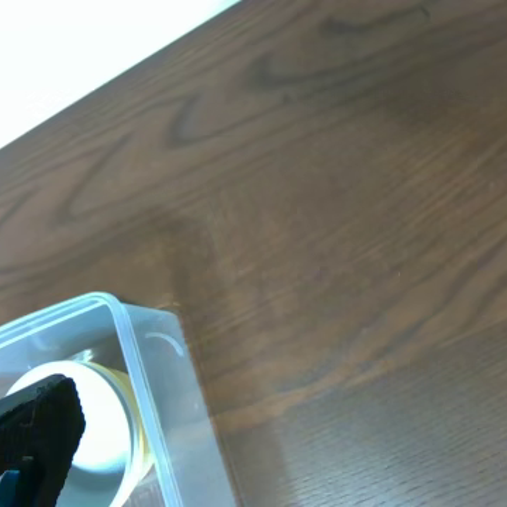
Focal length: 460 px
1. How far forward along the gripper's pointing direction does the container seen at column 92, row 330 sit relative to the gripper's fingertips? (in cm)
approximately 22.0 cm
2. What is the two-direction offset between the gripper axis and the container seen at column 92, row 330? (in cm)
left: 15.6 cm; down: 12.9 cm
